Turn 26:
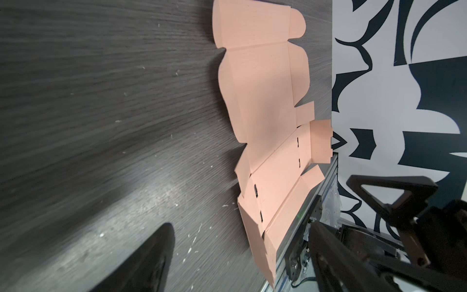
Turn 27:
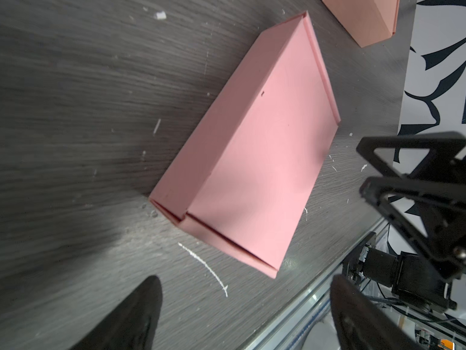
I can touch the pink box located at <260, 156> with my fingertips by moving 1.2 centimetres right, 3.9 centimetres up and 5.7 centimetres forward.
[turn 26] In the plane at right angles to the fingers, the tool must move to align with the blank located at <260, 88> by 3.0 centimetres right and 4.7 centimetres up.
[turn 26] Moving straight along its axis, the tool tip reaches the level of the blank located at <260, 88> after 15.6 centimetres.
